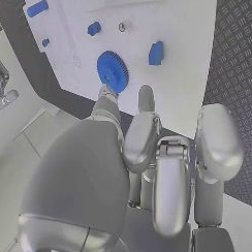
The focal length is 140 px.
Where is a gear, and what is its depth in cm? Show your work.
Position in the image: (111, 69)
Edge pixels: (98, 57), (126, 85)
Apparent size = sqrt((126 - 98)**2 + (85 - 57)**2) = 40 px
Physical size ~ 5.9 cm
Distance = focal length * physical size / apparent size = 140 * 5.9 / 40 = 20.6 cm
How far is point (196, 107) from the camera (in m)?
0.17
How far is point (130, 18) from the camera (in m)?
0.15
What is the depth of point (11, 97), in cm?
20.8
